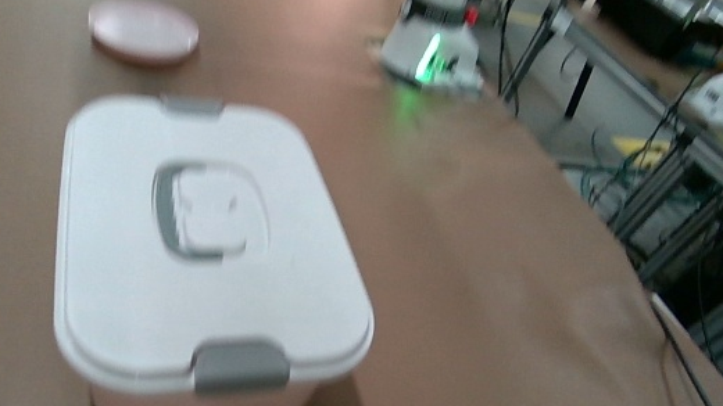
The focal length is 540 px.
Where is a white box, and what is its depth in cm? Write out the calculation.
Position in the image: (211, 295)
Edges: (56, 268), (357, 268)
Size in pixels = 357 - 56 = 301 px
Actual size ≈ 23.7 cm
Depth = focal length · actual size / size in pixels = 540 · 23.7 / 301 = 42.5 cm
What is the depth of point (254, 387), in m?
0.37
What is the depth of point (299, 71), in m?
1.01
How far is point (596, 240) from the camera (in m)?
0.87
